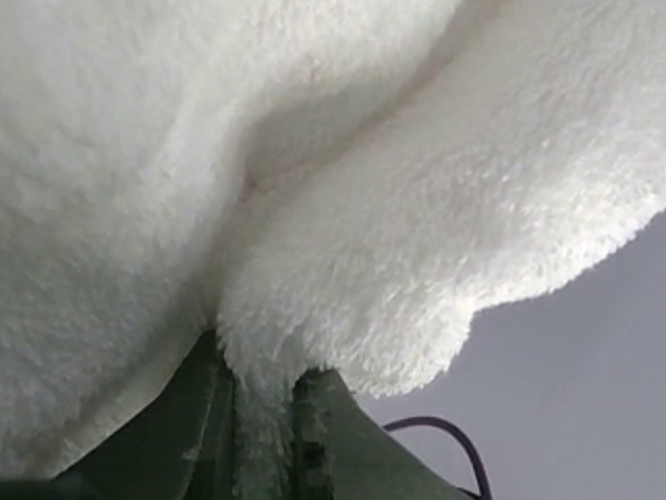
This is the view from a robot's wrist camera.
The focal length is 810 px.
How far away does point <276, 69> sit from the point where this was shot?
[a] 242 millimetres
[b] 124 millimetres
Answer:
b
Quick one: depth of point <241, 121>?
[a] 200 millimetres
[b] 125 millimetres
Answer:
b
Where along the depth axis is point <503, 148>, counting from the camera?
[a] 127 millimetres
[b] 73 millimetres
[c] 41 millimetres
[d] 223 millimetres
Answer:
a
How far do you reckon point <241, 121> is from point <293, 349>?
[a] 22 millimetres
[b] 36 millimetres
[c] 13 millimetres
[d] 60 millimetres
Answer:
b
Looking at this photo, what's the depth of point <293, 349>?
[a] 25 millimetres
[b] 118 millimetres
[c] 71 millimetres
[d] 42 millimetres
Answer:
b
